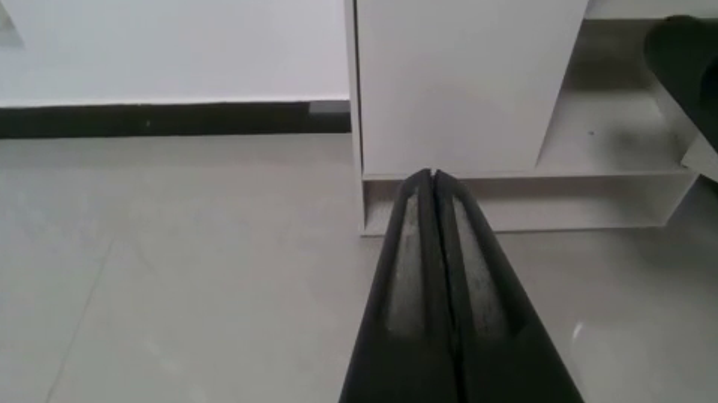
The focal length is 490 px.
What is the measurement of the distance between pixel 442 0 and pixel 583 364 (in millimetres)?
443

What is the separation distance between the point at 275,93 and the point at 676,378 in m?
0.671

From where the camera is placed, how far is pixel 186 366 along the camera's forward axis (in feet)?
1.902

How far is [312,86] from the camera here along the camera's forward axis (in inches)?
29.99

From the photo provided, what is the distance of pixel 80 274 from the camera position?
26.20 inches

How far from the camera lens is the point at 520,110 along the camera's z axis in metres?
0.519

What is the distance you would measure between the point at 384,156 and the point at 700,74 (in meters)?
0.318

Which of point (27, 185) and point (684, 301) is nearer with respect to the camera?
point (684, 301)

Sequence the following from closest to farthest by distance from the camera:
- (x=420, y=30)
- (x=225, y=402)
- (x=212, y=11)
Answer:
(x=420, y=30) → (x=225, y=402) → (x=212, y=11)

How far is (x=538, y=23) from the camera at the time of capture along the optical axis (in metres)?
0.446

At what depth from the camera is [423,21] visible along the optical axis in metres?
0.445

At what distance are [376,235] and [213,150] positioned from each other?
308 millimetres

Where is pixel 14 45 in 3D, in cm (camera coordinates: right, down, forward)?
(-48.1, -21.8, 71.4)

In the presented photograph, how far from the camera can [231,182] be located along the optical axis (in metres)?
0.755

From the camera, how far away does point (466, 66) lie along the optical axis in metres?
0.479

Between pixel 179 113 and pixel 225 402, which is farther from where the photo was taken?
pixel 179 113

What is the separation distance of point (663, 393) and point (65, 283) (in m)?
0.756

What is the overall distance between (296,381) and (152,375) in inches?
6.54

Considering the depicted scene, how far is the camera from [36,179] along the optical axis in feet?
2.526

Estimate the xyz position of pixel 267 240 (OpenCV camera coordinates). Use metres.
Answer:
(-0.126, 0.054, 0.690)

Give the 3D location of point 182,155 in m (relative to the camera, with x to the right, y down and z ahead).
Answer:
(-0.278, -0.073, 0.792)

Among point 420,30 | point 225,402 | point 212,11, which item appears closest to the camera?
point 420,30
